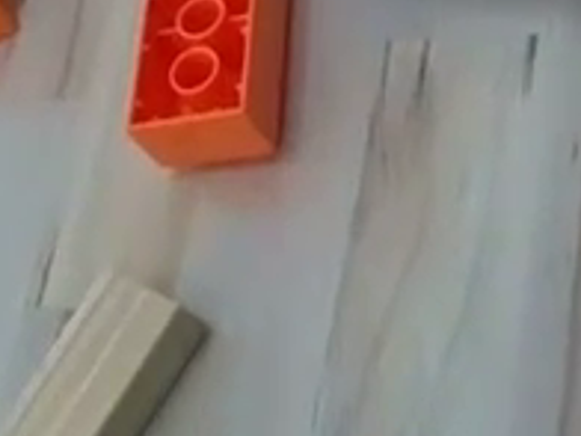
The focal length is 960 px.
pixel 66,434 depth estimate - 8.4 in.
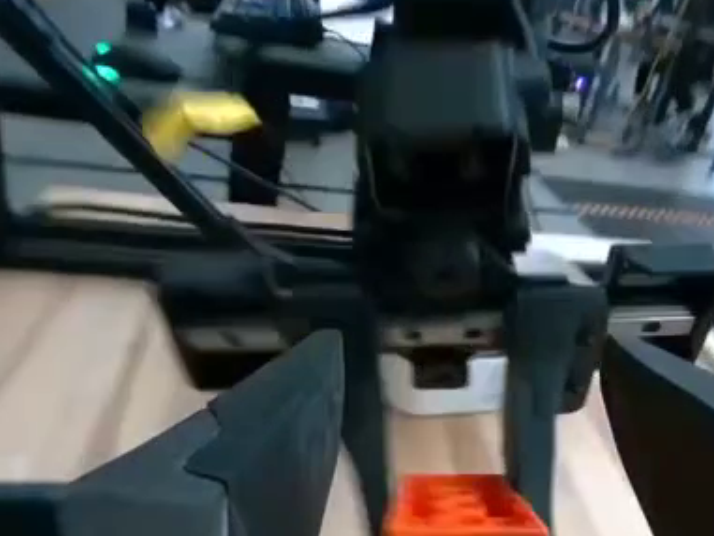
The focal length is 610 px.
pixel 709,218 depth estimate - 133.8 in.
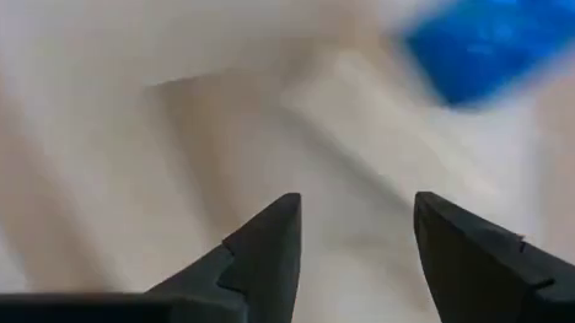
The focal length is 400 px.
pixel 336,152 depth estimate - 5.8 in.
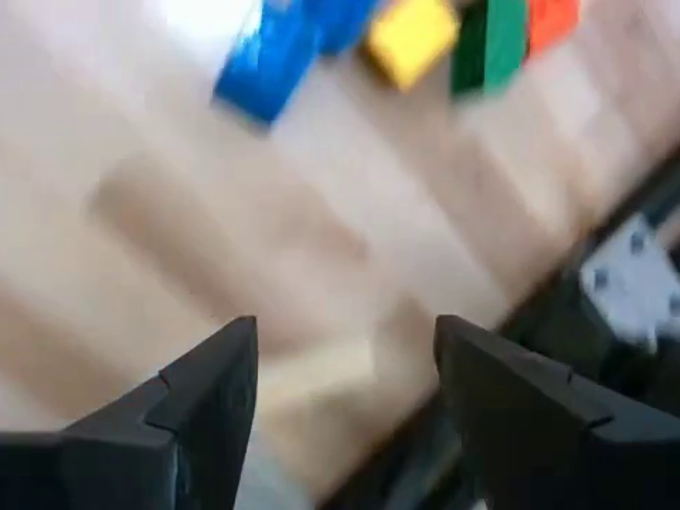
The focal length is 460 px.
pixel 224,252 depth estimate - 9.2 in.
